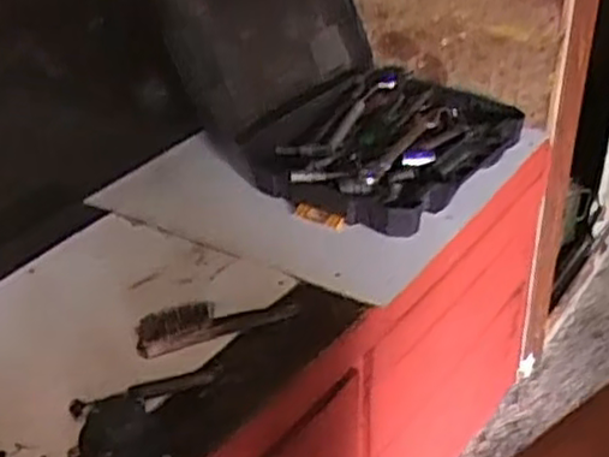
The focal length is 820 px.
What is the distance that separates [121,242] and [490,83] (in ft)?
2.353

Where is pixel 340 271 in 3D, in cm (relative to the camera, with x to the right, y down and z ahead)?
(5.3, 6.3, 117.9)

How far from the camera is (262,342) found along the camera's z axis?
1.047m

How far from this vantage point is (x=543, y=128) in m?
1.512

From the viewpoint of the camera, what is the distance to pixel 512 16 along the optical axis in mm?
1444

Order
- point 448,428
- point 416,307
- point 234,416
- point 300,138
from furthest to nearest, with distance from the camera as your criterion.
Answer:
point 448,428 > point 300,138 > point 416,307 > point 234,416

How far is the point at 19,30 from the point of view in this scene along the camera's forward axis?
4.133 feet

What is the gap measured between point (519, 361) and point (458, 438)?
0.824 feet

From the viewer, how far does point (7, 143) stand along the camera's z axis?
4.425 feet

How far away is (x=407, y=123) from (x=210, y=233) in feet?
1.428

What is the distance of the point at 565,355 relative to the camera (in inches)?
76.39

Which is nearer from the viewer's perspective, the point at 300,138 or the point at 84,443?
the point at 84,443

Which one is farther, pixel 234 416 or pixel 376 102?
pixel 376 102

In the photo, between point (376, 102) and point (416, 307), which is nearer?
point (416, 307)

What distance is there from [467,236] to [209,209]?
16.32 inches

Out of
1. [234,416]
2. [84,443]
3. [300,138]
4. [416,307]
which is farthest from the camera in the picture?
[300,138]

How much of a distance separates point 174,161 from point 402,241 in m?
0.442

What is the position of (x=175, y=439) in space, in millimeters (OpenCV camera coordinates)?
(-146, 239, 908)

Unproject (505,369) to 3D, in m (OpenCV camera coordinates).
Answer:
(0.447, 0.314, 1.772)

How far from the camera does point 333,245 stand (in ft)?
4.058

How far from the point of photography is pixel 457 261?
4.323ft

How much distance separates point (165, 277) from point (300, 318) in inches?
8.62

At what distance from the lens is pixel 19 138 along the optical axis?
1361mm
